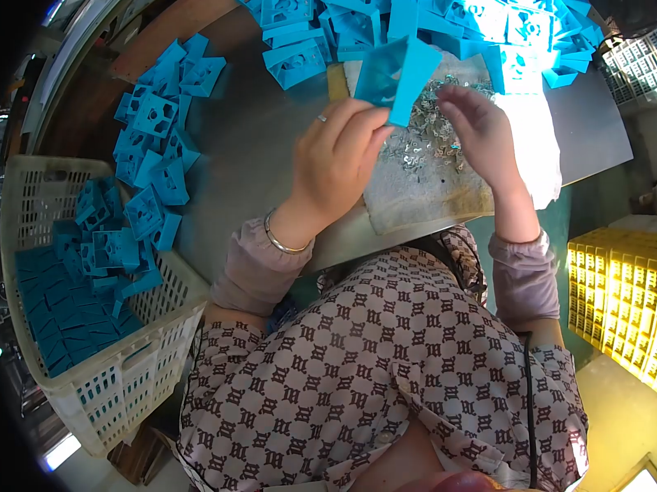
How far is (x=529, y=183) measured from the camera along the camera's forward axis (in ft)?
0.99

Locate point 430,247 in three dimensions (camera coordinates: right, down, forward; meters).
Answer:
(0.184, 0.003, 0.432)

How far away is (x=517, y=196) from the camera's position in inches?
8.35

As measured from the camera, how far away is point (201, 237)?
1.500 feet

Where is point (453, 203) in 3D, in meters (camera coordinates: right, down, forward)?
(0.188, -0.065, 0.346)

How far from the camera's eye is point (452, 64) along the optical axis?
29.4 cm

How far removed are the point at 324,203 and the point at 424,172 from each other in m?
0.20

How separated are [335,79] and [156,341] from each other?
51.1cm

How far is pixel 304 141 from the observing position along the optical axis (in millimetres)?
195

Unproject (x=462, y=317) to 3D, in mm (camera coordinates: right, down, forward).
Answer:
(134, 75, 225)

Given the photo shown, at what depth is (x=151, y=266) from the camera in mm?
432

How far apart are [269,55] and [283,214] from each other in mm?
276

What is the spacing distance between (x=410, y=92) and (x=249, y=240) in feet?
0.69

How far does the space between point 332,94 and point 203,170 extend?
28.8 cm

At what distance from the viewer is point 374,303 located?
26.2 centimetres

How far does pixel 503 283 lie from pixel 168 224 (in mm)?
576

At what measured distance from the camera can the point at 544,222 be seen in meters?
0.94

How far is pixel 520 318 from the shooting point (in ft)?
0.86
